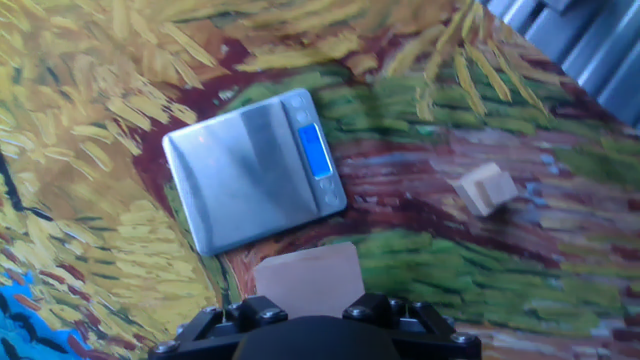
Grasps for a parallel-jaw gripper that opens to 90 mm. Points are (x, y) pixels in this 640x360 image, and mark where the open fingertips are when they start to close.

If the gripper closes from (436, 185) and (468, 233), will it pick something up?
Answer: No

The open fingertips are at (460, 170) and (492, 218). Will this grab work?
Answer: Yes

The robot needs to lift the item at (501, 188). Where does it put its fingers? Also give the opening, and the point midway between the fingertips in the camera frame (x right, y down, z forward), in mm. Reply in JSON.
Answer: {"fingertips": [[477, 152], [489, 226]], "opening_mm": 57, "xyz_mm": [123, 10, 348]}

